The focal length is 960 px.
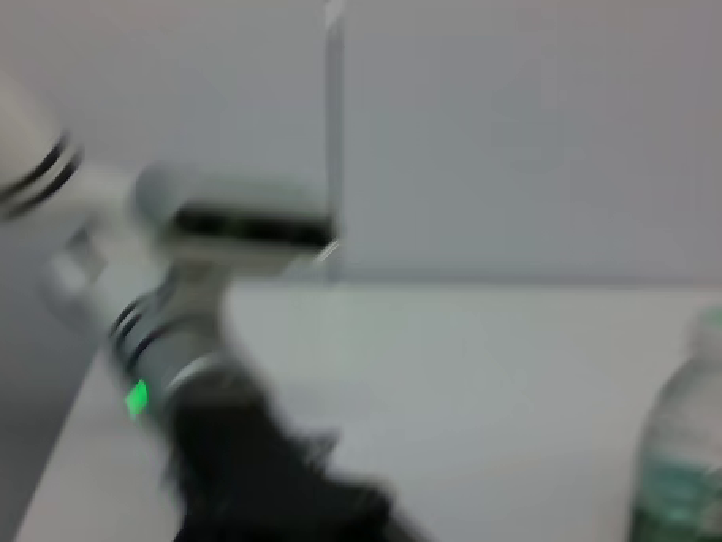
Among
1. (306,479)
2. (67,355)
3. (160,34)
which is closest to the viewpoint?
(306,479)

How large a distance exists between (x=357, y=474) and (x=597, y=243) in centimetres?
41.0

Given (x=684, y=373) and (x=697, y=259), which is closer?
(x=684, y=373)

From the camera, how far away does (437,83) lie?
84.3cm

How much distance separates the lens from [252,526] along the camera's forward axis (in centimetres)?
37.8

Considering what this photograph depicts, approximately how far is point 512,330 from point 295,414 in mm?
231

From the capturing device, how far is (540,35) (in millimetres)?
830

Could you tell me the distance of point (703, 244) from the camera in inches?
35.88

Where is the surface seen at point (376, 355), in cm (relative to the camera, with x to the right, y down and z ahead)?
(1.2, 6.7, 75.8)

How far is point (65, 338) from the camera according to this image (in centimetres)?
92.9

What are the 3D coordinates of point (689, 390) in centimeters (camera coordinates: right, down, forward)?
(14.5, 5.3, 42.8)

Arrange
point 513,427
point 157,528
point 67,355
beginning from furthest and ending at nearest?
point 67,355
point 513,427
point 157,528

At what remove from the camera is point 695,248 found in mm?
913

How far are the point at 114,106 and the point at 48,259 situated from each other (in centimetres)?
16.2

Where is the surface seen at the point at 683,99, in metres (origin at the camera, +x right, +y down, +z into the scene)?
(0.283, -0.151, 0.857)

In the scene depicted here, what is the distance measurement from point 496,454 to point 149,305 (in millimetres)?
260

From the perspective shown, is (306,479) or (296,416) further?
(296,416)

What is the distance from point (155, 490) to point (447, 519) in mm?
176

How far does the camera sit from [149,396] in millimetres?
465

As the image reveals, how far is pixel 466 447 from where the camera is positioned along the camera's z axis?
63.6 centimetres

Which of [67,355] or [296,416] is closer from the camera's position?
[296,416]

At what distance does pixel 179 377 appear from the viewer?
456mm

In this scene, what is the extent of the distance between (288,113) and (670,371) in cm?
38.7
